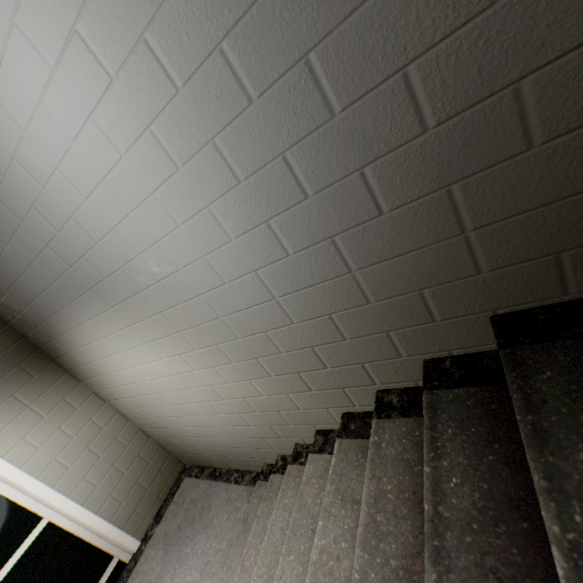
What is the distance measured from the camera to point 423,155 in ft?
2.74

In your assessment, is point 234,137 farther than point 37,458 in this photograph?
No

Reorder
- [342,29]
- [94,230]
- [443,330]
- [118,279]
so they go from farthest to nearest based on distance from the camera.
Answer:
[118,279]
[94,230]
[443,330]
[342,29]

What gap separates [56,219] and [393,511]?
6.80 ft

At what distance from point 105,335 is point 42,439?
1416mm

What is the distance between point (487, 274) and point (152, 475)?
12.6 ft

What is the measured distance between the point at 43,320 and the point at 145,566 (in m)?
2.48

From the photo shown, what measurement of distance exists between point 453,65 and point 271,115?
0.50 metres

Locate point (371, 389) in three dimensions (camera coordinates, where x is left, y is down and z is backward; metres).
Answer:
(-0.42, 0.52, -1.55)

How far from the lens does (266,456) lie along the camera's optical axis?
8.50 feet

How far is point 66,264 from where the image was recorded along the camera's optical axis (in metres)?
1.78

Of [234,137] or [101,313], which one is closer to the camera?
[234,137]

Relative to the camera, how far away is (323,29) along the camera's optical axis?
0.74 meters

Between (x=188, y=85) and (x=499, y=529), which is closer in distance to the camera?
(x=499, y=529)

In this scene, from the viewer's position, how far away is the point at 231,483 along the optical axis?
296 cm

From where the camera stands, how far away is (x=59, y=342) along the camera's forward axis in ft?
8.41

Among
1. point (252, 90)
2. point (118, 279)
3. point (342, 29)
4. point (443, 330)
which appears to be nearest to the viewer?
point (342, 29)

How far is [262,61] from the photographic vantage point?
0.83 meters

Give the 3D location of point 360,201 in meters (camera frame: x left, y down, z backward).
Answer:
(-0.23, -0.30, -0.97)

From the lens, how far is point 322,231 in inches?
42.8

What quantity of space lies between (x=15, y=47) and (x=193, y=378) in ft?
6.20

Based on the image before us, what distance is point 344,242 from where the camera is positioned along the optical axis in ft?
3.55

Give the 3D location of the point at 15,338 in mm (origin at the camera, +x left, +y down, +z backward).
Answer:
(2562, 435, -2701)
